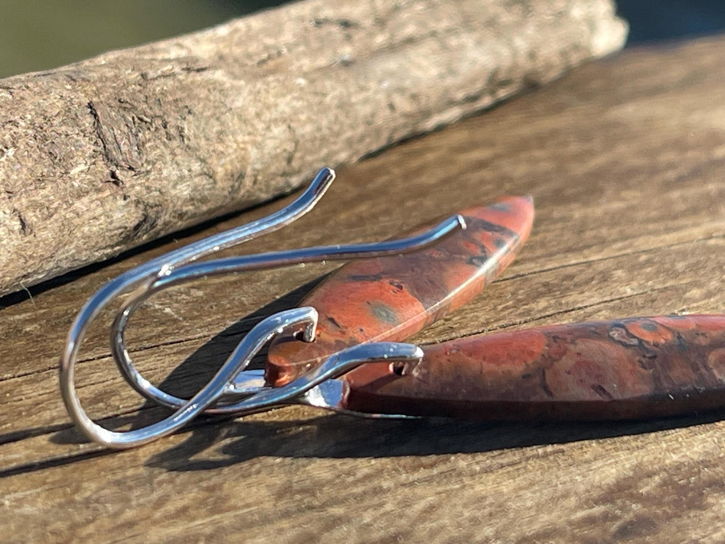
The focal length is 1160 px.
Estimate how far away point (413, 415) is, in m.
0.064
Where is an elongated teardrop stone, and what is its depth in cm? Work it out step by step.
Location: (407, 288)
Edges: (265, 368), (533, 216)
Size in pixels = sqrt((533 - 265)^2 + (368 - 216)^2) = 308 px
Actual size: about 1.9 cm
Distance = focal length * actual size / size in pixels = 1160 * 1.9 / 308 = 7.2 cm
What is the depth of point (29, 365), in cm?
6.8
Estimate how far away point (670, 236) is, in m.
0.085
